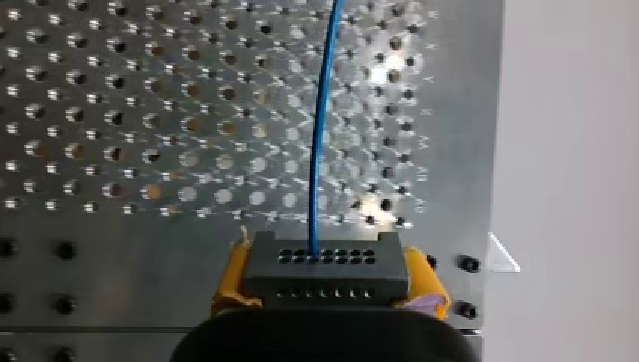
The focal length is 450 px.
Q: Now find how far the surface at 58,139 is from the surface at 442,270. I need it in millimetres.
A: 240mm.
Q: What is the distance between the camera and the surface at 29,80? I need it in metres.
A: 0.245m.
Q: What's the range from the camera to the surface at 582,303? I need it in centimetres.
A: 34.4cm.
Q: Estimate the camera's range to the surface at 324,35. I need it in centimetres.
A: 27.3cm.
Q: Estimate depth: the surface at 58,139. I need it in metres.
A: 0.249m.
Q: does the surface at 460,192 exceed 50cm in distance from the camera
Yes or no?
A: No.
